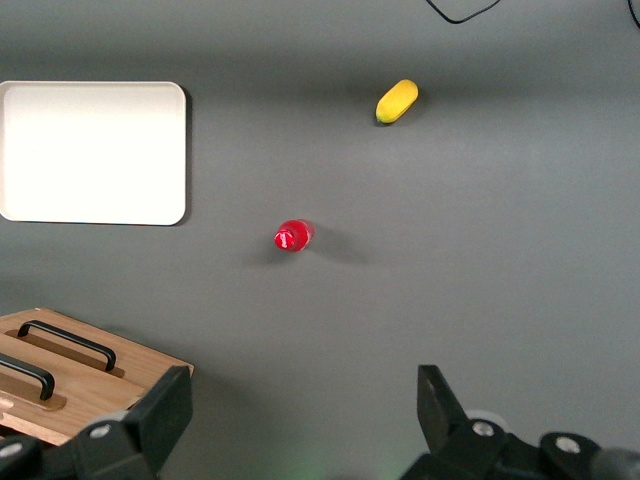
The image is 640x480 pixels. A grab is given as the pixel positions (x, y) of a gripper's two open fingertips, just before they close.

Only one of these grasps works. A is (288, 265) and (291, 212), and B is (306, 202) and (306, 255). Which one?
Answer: A

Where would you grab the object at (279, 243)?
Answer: [[270, 226], [309, 246]]

